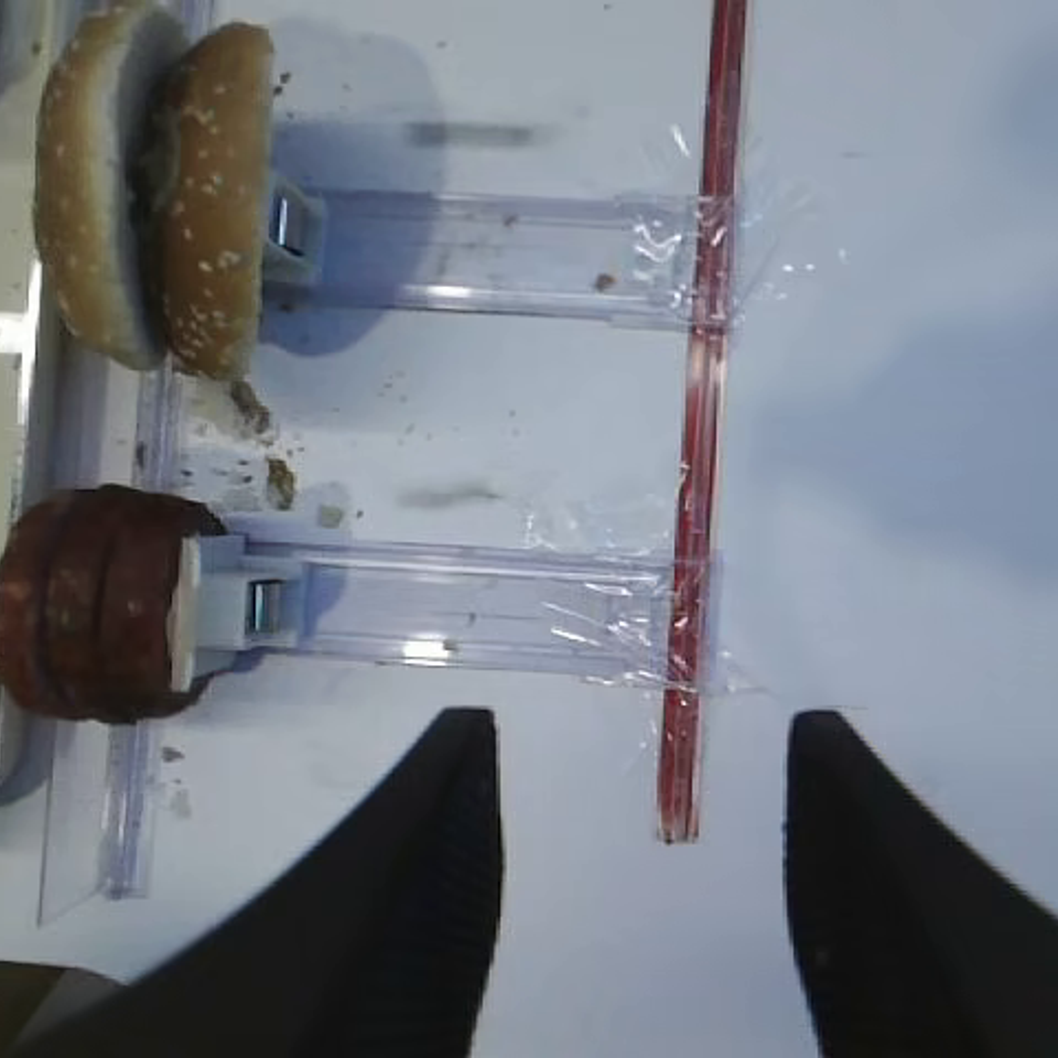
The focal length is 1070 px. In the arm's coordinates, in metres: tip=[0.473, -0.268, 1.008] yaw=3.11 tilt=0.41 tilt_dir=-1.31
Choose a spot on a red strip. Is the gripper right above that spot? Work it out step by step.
Red strip: pixel (679, 743)
Where the gripper would land: (724, 617)
Gap right in the image ≈ -0.013 m
Gap up in the image ≈ -0.037 m
Image right, in the arm's axes = (cos(yaw), sin(yaw)) = (cos(3.11), sin(3.11)) = (-1.000, 0.032)
Image up, in the arm's axes = (-sin(yaw), cos(yaw)) = (-0.032, -1.000)
Move = gap right × image right + gap up × image up = -0.013 × (-1.000, 0.032) + (-0.037) × (-0.032, -1.000) = (0.014, 0.037) m
Target = tip + move = (0.473, -0.268) + (0.014, 0.037) = (0.487, -0.231) m
Length of the move = √(0.014² + 0.037²) = 0.040 m
Lined up (within 0.02 m)? 0.040 ≥ 0.02, so no
